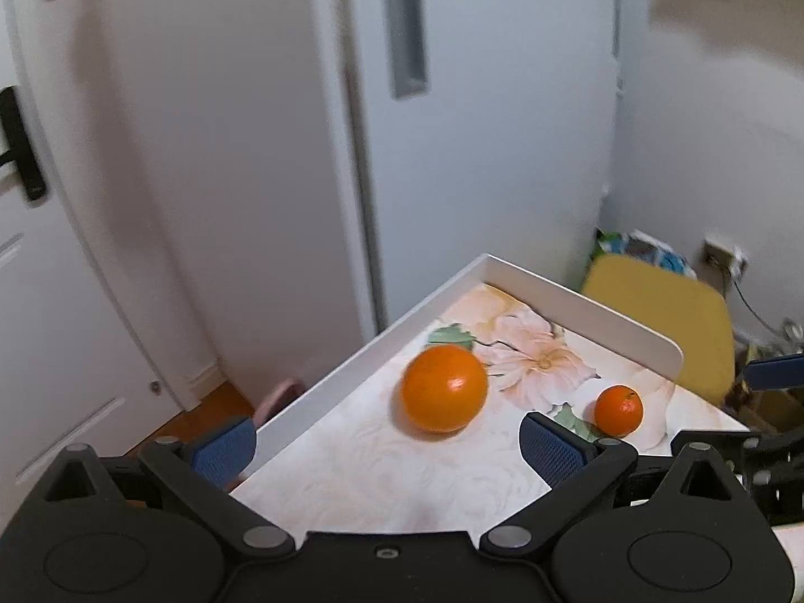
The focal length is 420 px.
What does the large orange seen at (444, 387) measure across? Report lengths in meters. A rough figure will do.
That'd be about 0.06 m.
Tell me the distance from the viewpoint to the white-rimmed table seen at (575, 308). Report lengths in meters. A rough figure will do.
That's 0.33 m.
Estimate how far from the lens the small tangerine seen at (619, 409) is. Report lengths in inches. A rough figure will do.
About 10 in.
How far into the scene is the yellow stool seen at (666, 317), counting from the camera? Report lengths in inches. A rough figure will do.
31 in from the camera.
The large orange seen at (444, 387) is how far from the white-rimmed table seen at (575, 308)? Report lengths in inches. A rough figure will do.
approx 6 in
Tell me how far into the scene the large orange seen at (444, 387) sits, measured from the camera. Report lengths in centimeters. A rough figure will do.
Roughly 26 cm from the viewpoint.
